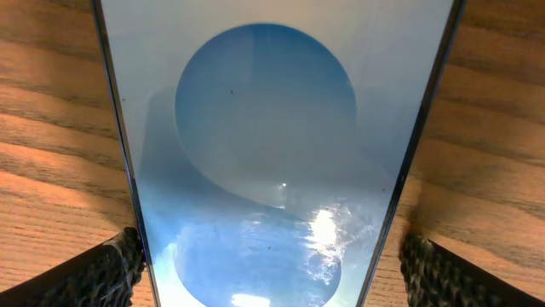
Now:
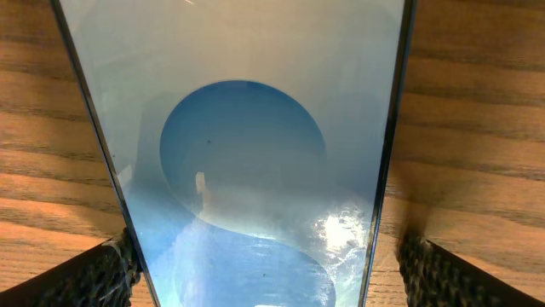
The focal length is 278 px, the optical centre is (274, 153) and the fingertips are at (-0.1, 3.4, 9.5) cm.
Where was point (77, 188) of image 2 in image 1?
[76, 137]
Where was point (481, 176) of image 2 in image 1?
[506, 163]
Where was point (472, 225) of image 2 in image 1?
[487, 215]
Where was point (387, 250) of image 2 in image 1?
[397, 234]
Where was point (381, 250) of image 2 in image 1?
[391, 233]
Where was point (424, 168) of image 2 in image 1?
[450, 148]
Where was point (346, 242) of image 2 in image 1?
[360, 218]
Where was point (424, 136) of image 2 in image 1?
[455, 113]
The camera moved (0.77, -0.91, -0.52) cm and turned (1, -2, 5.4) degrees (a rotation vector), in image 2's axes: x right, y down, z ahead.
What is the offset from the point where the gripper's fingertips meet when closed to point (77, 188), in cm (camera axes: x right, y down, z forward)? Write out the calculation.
In image 1: (76, 137)
Lens distortion: small
Without the rotation = (76, 137) rotated by (-1, 2, -5.4) degrees = (90, 160)
Parallax in y = 160 − 188 = -28 px
Pixels from centre = 160 − 153 = 7 px
Depth = (focal length × move down − pixels from centre × move ahead) / parallax = (278 × (-0.91) − 7 × (-0.52)) / (-28) = (-252.98 − (-3.64)) / (-28) = -249.34 / (-28) = 8.9 cm
Right of the camera = (x − centre x) × depth / focal length = (77 − 274) × 8.9 / 278 = -6.3 cm
Down from the camera = (y − centre y) × depth / focal length = (188 − 153) × 8.9 / 278 = 1.1 cm
From the fingertips = (right, down, depth) − fingertips = (-6.3, 1.1, 8.9) − (-0.1, 3.4, 9.5) = (-6.2, -2.3, -0.6) cm
If I closed now, would that point be between the fingertips? no
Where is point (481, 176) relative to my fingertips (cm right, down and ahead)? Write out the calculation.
In image 1: (506, 163)
Lens distortion: small
Without the rotation = (506, 163) rotated by (-1, 2, -5.4) degrees = (523, 145)
Parallax in x = 523 − 481 = 42 px
Pixels from centre = 523 − 274 = 249 px
Depth = (focal length × move right − pixels from centre × move ahead) / parallax = (278 × 0.77 − 249 × (-0.52)) / 42 = (214.06 − (-129.48)) / 42 = 343.54 / 42 = 8.2 cm
Right of the camera = (x − centre x) × depth / focal length = (481 − 274) × 8.2 / 278 = 6.1 cm
Down from the camera = (y − centre y) × depth / focal length = (176 − 153) × 8.2 / 278 = 0.7 cm
From the fingertips = (right, down, depth) − fingertips = (6.1, 0.7, 8.2) − (-0.1, 3.4, 9.5) = (6.2, -2.7, -1.3) cm
If I closed now, would that point be between the fingertips? no
